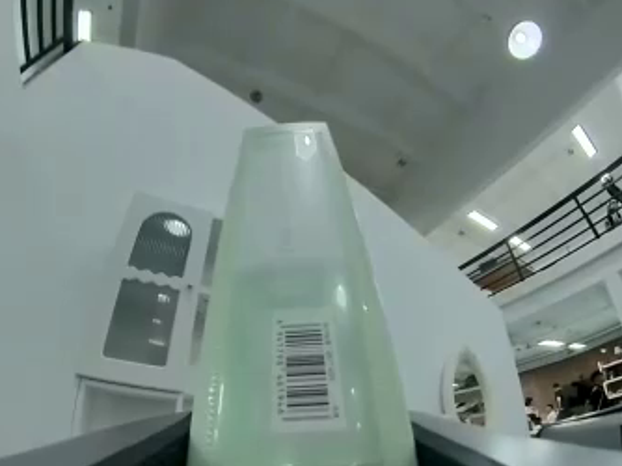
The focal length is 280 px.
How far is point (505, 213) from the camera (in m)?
4.905
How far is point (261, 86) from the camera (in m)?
3.928
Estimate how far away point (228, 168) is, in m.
1.541
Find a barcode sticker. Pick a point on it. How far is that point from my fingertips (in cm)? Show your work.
Where the fingertips would meet: at (313, 403), depth ≈ 11.0 cm
Barcode sticker: at (304, 336), depth ≈ 9.7 cm
Forward = object depth - fingertip depth = 9.7 - 11.0 = -1.3 cm
Right of the fingertips ≈ -0.4 cm
Down from the fingertips ≈ -3.1 cm
Total distance = √(forward² + right² + down²) = √((-1.3)² + (-0.4)² + (-3.1)²) = 3.4 cm
